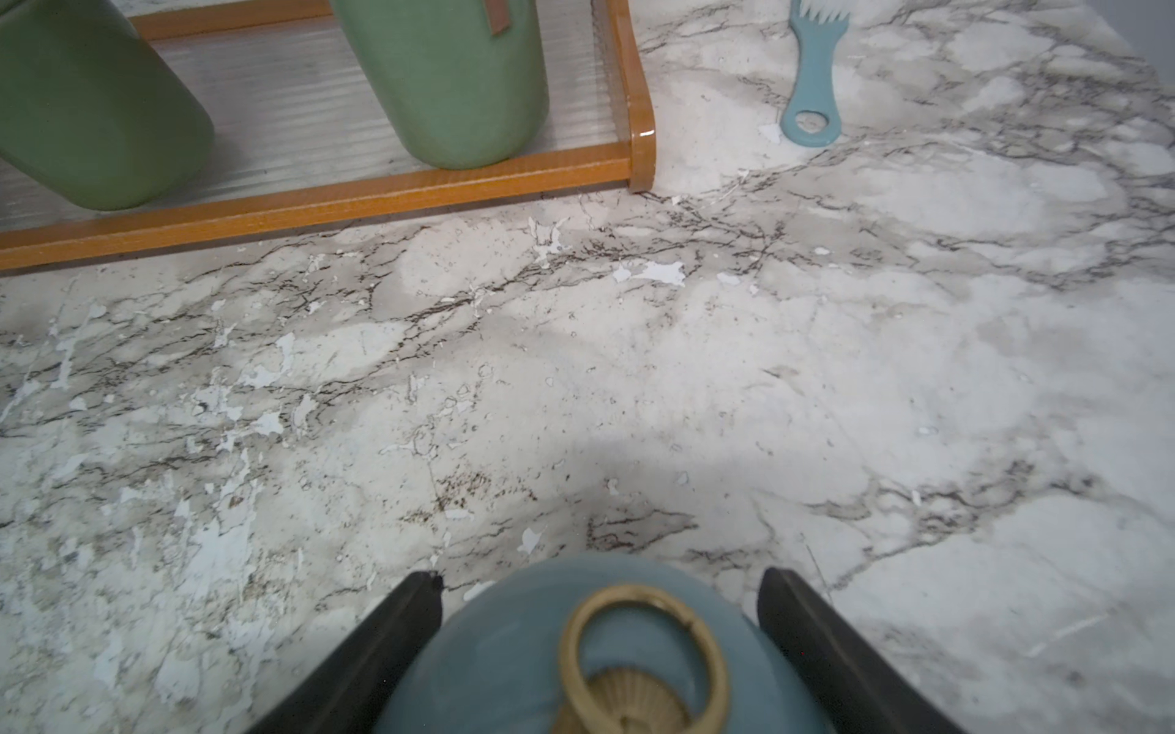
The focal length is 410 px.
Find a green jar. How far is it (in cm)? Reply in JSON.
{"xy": [459, 80], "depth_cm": 15.8}
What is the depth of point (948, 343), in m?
0.17
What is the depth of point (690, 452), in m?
0.15
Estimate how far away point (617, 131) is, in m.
0.21
